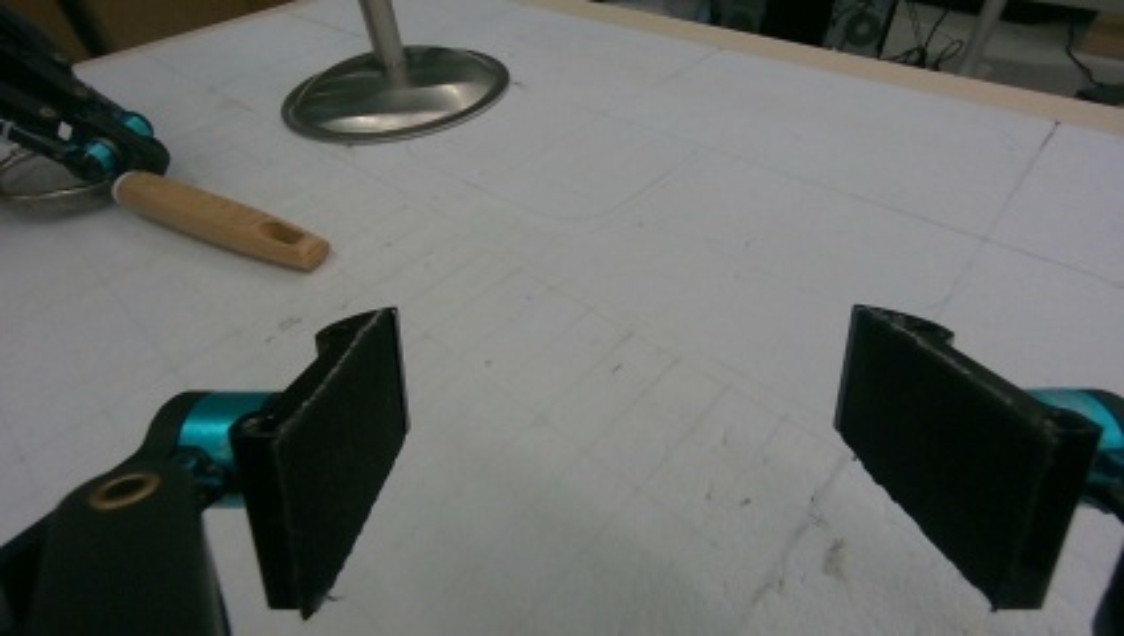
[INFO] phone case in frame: False.
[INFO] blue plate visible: False.
